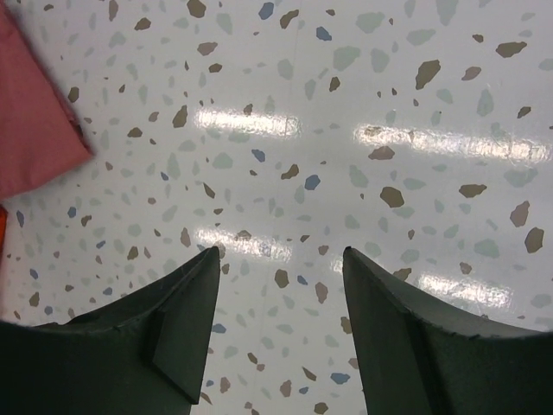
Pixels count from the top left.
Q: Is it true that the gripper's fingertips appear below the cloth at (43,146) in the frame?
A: yes
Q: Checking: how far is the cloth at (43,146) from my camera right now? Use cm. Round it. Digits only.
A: 39
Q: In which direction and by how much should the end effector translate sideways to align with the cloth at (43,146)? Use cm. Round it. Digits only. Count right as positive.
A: -28
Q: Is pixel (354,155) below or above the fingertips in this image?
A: above
